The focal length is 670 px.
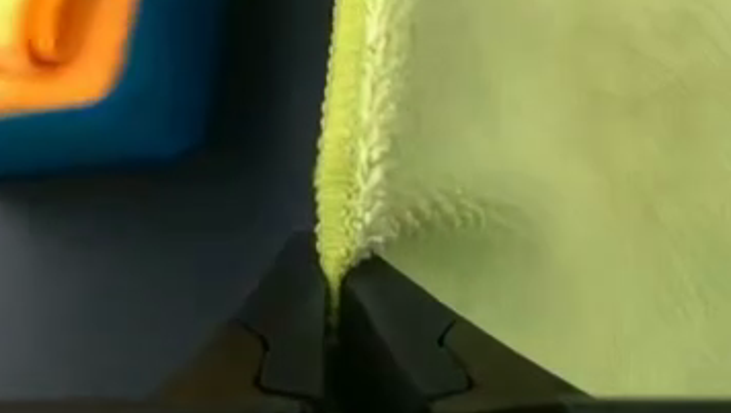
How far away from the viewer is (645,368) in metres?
0.20

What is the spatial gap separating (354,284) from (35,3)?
222mm

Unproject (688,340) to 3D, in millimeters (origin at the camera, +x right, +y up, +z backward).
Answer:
(86, -36, -198)

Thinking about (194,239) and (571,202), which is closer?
(571,202)

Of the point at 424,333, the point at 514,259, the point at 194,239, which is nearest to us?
the point at 424,333

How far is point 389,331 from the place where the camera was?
0.244 feet

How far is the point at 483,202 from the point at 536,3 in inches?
2.89

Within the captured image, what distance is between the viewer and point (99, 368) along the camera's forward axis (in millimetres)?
267

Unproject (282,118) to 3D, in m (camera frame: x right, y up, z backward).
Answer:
(-0.037, 0.038, -0.285)

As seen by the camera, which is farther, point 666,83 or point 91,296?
point 91,296

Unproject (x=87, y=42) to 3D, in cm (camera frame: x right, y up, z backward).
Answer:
(-11.4, 6.7, -25.5)

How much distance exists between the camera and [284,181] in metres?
0.27

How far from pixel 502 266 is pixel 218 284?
0.411 feet

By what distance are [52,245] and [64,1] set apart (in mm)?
117

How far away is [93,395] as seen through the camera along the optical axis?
26.3 centimetres

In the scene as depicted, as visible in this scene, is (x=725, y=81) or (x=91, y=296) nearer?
(x=725, y=81)

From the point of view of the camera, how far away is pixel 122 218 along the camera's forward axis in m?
0.29

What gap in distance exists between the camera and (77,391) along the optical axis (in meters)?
0.27

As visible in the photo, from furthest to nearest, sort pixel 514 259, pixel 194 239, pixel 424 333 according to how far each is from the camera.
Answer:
pixel 194 239, pixel 514 259, pixel 424 333

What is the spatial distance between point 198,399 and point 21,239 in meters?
0.29

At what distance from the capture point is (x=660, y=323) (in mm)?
199

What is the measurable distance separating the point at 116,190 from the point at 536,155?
194 mm

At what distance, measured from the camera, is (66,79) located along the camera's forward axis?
25.6cm
